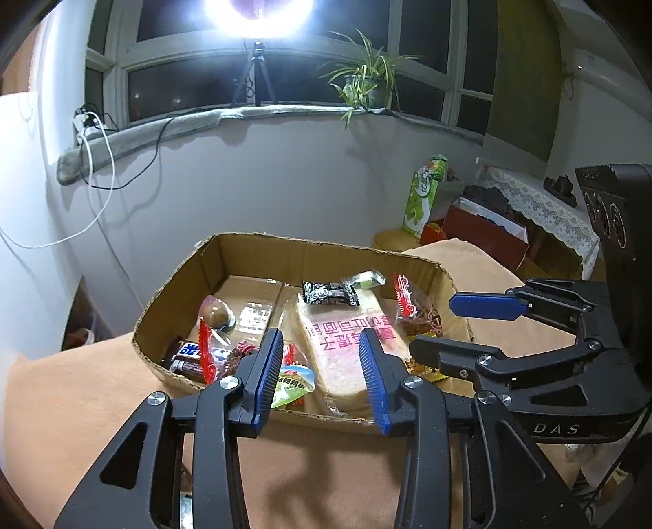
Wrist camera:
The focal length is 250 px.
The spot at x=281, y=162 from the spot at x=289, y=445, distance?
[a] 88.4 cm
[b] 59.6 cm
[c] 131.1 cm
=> [b]
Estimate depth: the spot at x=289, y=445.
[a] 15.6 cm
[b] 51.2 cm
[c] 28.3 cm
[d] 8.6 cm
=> [a]
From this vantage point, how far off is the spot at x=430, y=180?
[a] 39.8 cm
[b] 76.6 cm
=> [b]
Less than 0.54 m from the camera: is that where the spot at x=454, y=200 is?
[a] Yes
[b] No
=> [b]
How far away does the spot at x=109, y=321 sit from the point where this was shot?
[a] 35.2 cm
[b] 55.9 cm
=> [b]
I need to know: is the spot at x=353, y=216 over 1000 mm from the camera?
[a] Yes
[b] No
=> [b]
